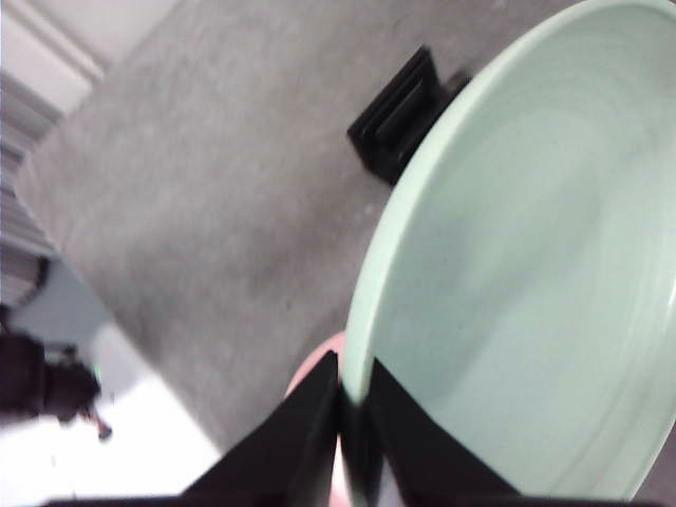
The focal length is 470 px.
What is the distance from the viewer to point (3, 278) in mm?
1475

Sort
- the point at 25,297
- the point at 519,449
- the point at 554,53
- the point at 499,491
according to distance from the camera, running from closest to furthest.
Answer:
the point at 499,491 < the point at 554,53 < the point at 519,449 < the point at 25,297

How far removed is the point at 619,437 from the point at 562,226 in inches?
4.00

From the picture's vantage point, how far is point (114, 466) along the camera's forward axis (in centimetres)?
50.4

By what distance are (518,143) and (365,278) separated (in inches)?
2.60

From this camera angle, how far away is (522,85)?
0.123m

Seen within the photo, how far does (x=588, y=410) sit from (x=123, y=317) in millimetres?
516

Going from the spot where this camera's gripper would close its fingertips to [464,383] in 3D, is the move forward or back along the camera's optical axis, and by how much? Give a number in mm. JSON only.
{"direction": "forward", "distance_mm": 26}

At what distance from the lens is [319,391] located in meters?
0.097

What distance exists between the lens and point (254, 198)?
56.6 centimetres

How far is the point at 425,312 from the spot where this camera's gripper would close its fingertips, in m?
0.025

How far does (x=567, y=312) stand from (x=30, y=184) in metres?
0.744

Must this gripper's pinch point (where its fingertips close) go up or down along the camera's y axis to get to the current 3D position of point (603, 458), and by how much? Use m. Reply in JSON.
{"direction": "down", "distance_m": 0.055}

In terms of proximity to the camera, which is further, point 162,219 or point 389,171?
point 162,219

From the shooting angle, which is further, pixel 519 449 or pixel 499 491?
pixel 519 449

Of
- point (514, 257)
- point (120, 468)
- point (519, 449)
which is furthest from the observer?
point (120, 468)

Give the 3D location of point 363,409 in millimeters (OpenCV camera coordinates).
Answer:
(4, 32, 98)

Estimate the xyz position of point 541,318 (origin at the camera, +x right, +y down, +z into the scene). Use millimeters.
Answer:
(68, 23, 168)

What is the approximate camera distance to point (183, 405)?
1.656 ft

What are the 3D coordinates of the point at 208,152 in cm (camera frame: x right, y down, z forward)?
(-17.6, -12.7, 60.9)

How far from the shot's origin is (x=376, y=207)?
0.516 metres

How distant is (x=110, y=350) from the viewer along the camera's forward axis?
0.552 m

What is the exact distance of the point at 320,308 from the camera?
496mm

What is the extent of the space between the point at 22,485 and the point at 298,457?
619mm

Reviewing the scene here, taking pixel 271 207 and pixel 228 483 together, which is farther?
pixel 271 207

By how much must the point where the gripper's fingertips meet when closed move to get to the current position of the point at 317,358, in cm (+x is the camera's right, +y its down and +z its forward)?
(-3.0, 7.7, 35.1)

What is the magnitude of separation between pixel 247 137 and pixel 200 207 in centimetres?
10.6
